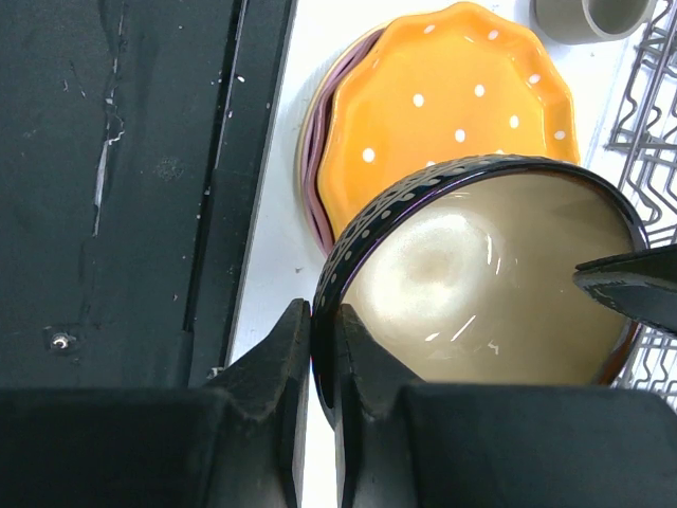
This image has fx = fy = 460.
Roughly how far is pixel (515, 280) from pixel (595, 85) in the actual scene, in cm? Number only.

29.9

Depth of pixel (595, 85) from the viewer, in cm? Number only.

38.8

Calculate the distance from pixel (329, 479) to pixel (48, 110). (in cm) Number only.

35.1

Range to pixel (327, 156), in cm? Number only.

25.4

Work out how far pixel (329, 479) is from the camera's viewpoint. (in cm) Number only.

39.9

